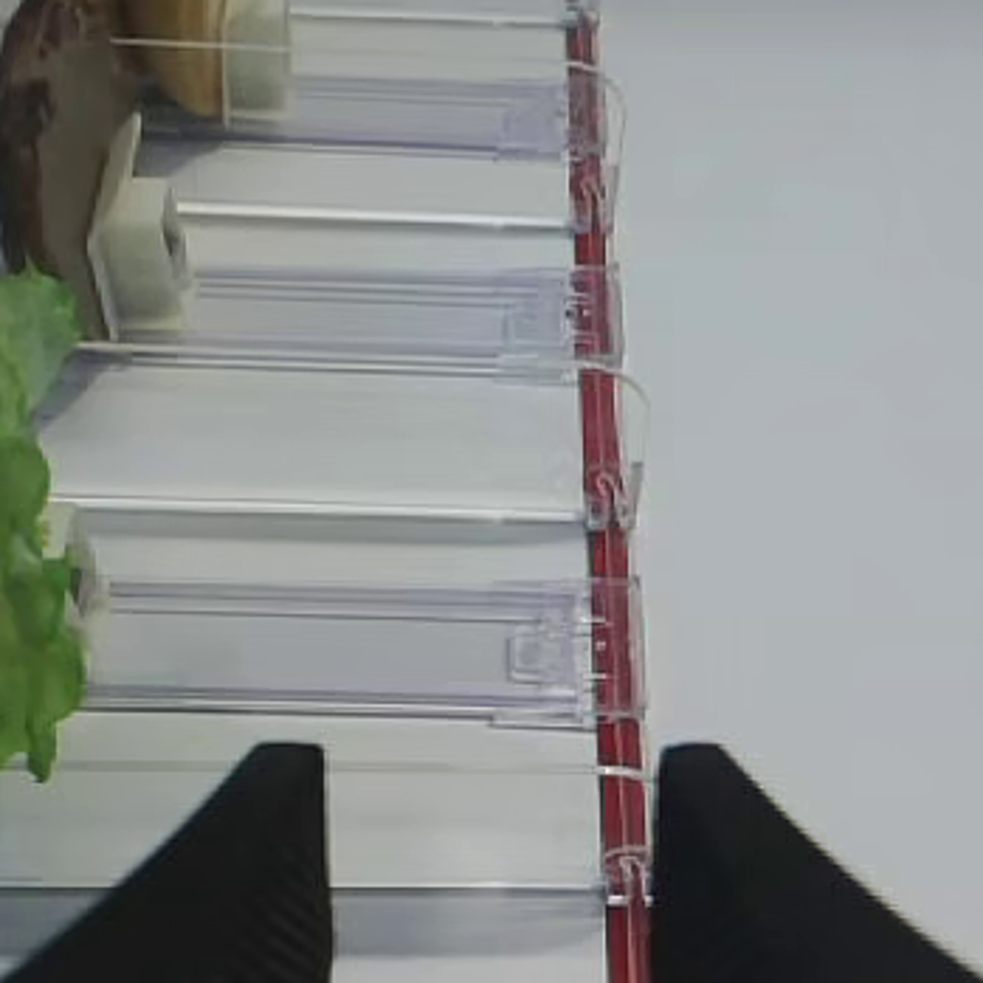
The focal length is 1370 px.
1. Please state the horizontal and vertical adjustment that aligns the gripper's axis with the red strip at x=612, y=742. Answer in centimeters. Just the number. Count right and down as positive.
2.8, 9.7
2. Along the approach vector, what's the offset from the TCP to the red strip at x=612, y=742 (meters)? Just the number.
0.177
